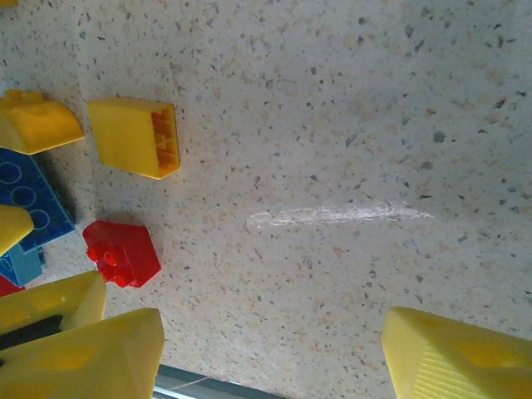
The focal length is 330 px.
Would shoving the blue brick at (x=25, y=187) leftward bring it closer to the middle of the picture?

No

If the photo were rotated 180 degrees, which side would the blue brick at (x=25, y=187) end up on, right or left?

Right

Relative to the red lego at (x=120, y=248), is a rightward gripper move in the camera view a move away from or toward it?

Away from

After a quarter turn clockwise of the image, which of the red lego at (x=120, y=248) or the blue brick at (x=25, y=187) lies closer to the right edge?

The blue brick

